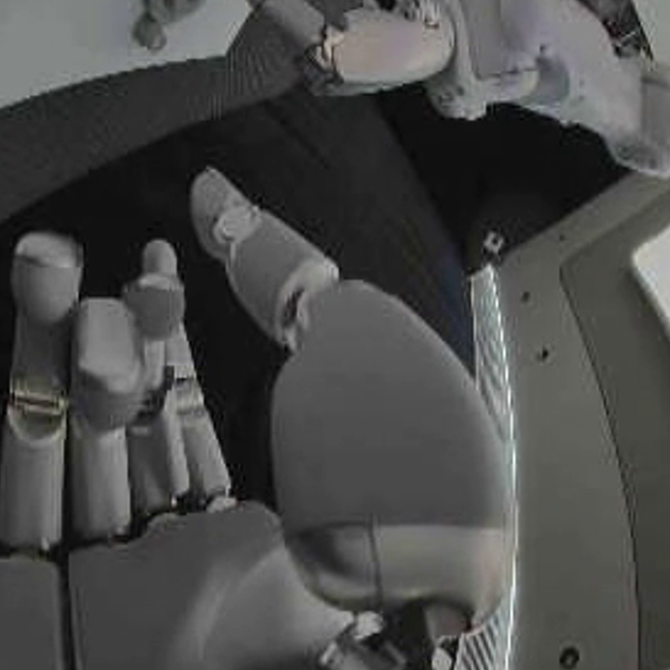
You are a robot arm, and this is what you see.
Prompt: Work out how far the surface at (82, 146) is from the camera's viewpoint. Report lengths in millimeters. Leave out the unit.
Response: 231

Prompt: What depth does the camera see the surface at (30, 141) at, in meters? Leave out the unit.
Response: 0.16

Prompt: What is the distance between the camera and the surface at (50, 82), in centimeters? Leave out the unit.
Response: 14

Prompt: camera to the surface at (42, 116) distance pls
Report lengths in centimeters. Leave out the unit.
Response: 16

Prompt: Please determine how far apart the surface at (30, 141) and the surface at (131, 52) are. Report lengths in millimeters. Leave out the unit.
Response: 102

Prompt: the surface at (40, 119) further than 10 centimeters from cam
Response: yep

